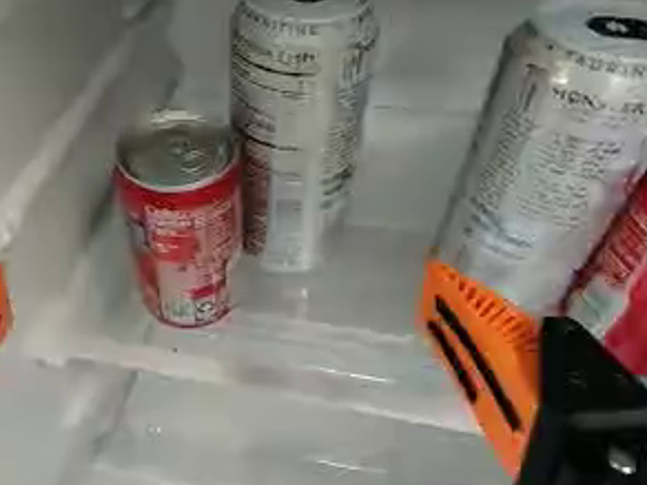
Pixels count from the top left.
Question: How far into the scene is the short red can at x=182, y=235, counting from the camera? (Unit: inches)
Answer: Roughly 9.0 in.

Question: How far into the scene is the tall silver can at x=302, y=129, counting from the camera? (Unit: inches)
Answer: Roughly 9.2 in.

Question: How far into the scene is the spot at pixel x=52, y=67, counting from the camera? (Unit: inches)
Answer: Roughly 9.2 in.

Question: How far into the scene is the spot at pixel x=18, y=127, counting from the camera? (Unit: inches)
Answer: Roughly 8.5 in.

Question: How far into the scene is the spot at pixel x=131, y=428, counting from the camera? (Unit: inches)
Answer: Roughly 16.6 in.

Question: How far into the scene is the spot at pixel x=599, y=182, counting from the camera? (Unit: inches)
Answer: Roughly 9.1 in.

